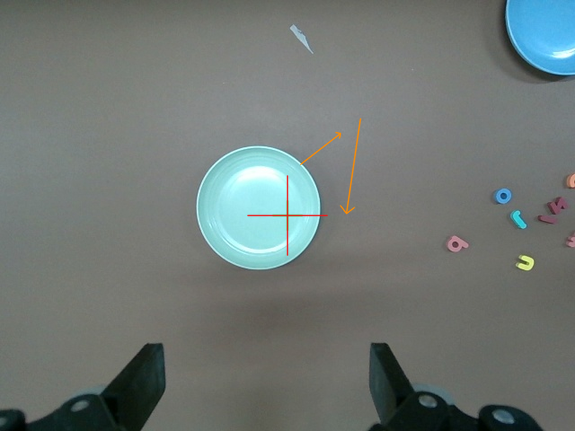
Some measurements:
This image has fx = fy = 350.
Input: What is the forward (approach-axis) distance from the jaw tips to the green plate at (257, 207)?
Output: 41.2 cm ahead.
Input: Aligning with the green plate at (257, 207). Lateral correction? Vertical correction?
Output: About 4.4 cm to the left and 4.5 cm up.
